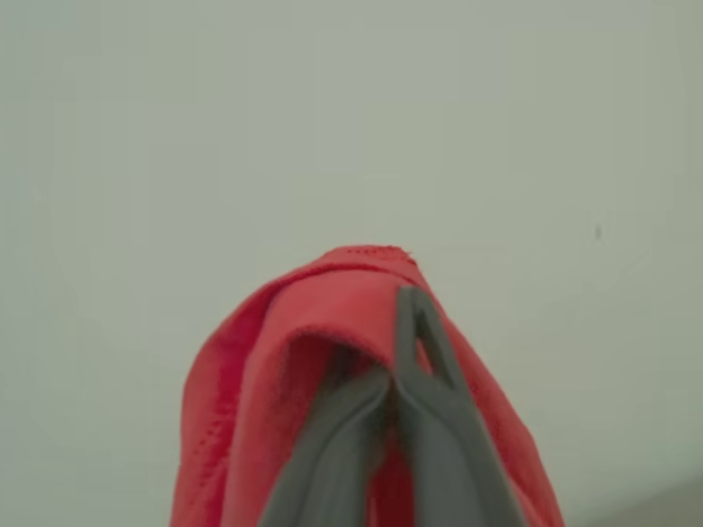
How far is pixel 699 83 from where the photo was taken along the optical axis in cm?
44.6

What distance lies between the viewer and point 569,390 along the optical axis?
1.620 feet

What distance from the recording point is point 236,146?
0.395m

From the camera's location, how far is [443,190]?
430 millimetres

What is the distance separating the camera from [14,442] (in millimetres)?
418

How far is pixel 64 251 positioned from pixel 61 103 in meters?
0.098

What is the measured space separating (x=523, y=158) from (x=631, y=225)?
12.1cm

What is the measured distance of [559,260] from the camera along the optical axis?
0.465 meters

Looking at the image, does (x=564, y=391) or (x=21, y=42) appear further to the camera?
(x=564, y=391)

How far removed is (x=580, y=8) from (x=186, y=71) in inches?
11.23

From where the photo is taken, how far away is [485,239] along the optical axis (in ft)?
1.464

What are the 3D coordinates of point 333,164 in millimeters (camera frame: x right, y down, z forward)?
(-14, -72, 410)

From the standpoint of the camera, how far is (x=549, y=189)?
0.447m

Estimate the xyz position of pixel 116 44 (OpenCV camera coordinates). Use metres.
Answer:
(-0.152, -0.141, 0.368)

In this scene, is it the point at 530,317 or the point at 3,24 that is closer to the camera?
the point at 3,24

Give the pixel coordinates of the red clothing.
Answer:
[230, 472]

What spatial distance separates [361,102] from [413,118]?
3.9 centimetres
